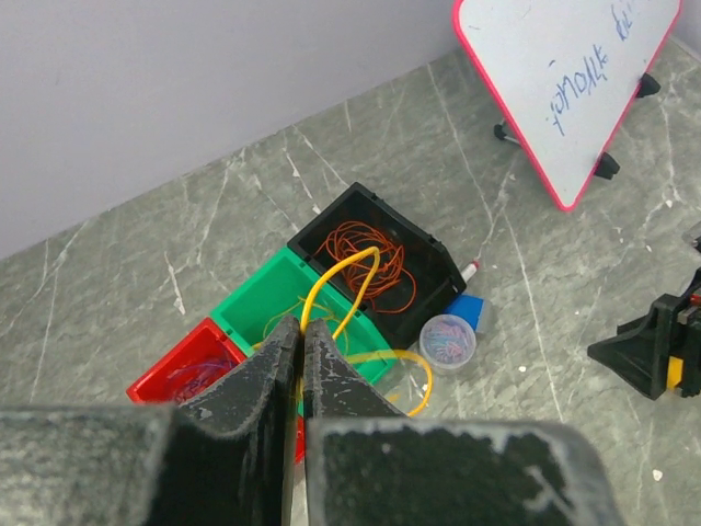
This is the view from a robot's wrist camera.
Q1. In terms of distance to the camera, which is greater: the surface at [516, 347] or the surface at [192, 150]?
A1. The surface at [192, 150].

Q2. Estimate depth: the surface at [451, 331]. (Unit: mm) Roughly is fine.
A2. Approximately 528 millimeters.

Q3. Depth reading at the surface at [360, 86]? (Unit: mm) Roughly is fine.
A3. Approximately 754 millimeters.

Q4. Of the surface at [203, 93] and the surface at [273, 261], which has the smaller depth?
A4. The surface at [273, 261].

Q5. Work out how far the surface at [645, 267] is from the camera's viewpoint. (Unit: mm) Roughly is fine.
A5. Approximately 591 millimeters.

Q6. How far is it from the surface at [516, 347] over to the surface at [451, 331]? (Unit: mm) Roughly is fine.
A6. Approximately 93 millimeters.

